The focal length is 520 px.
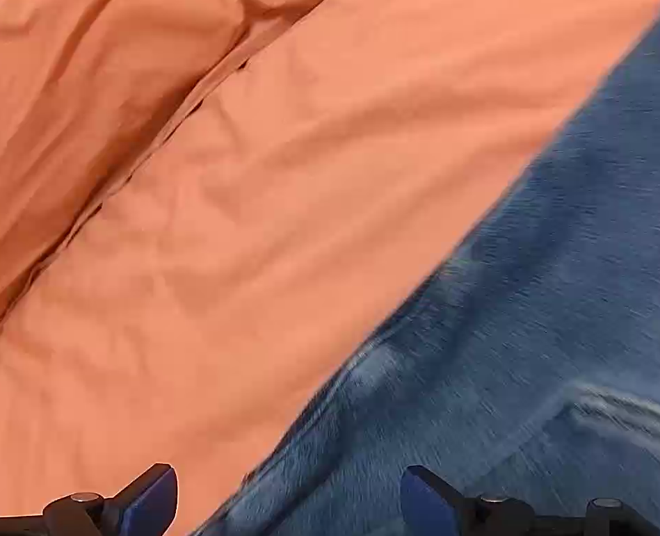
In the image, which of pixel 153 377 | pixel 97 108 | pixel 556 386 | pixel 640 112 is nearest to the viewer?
pixel 556 386

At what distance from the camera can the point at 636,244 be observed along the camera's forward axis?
0.613 ft

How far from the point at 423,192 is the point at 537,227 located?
8.7 cm

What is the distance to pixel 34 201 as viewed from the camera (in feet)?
1.537

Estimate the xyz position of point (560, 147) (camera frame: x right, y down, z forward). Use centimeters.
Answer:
(10.4, -5.7, 21.3)

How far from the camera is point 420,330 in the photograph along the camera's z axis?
0.193 metres

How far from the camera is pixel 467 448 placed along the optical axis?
178 mm

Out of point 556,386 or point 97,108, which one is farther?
point 97,108

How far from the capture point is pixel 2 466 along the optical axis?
1.248ft

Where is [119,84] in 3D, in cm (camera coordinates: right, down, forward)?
(-20.0, -18.7, 45.4)

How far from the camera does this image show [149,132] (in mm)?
493

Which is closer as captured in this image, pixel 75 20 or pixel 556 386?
pixel 556 386

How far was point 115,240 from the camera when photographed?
1.459ft

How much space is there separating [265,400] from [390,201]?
128mm

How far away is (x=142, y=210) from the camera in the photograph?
1.448ft

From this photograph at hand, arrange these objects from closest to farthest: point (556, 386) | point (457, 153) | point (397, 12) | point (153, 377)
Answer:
point (556, 386), point (457, 153), point (153, 377), point (397, 12)

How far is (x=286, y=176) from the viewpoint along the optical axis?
346 mm

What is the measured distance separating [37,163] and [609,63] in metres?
0.494

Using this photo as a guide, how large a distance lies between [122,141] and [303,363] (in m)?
0.343

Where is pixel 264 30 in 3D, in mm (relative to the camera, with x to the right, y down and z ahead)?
(-60, -240, 474)

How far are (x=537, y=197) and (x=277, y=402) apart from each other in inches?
6.39

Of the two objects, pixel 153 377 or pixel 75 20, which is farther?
pixel 75 20

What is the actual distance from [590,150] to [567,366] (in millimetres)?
98
